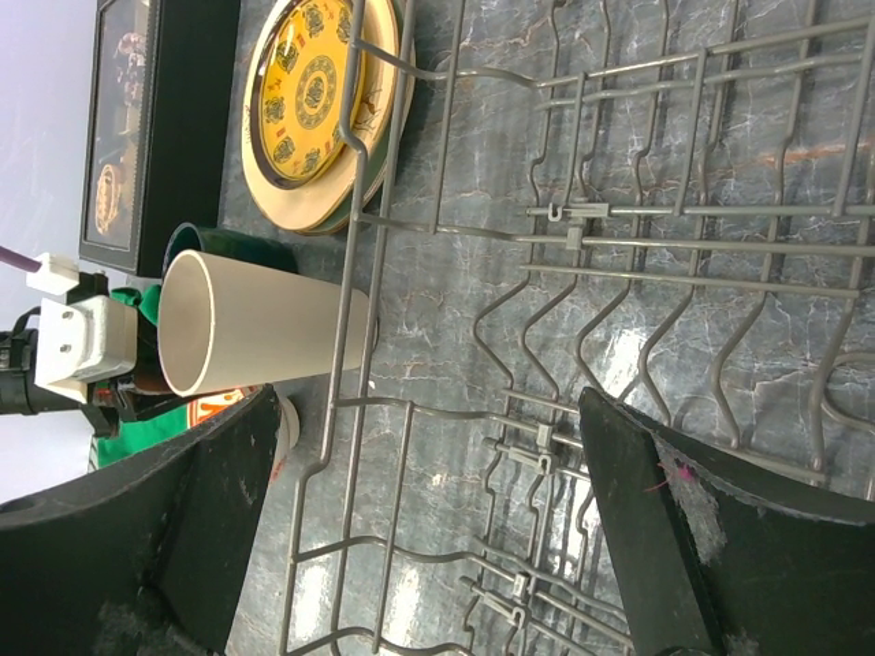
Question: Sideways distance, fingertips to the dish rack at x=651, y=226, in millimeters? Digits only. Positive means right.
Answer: 106

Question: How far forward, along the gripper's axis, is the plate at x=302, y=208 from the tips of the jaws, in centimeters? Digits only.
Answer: 25.0

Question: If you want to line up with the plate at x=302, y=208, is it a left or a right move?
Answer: left

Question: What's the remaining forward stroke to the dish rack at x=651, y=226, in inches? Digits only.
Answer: 4.7

